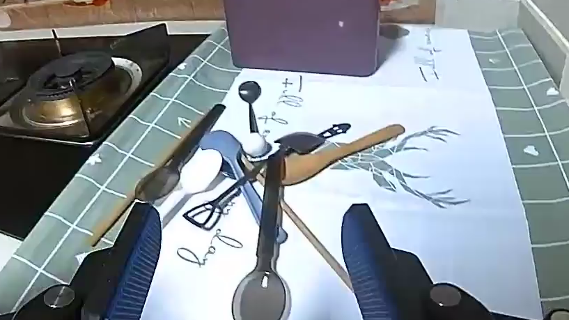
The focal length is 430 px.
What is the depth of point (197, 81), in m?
0.50
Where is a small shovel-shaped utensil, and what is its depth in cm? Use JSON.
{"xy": [214, 212], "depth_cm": 33.1}
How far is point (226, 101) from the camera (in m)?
0.48
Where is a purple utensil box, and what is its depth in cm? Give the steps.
Pixel: (303, 24)
Edges: (225, 20), (379, 23)
Size in the image = sqrt((379 - 225)^2 + (23 - 20)^2) = 154 px
Actual size: about 18.4 cm
Depth = focal length * actual size / size in the image = 430 * 18.4 / 154 = 51.4 cm
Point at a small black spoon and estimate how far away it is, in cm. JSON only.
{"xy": [250, 95], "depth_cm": 48.1}
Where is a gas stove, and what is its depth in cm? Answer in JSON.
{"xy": [44, 97], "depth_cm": 46.4}
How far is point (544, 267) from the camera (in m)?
0.23
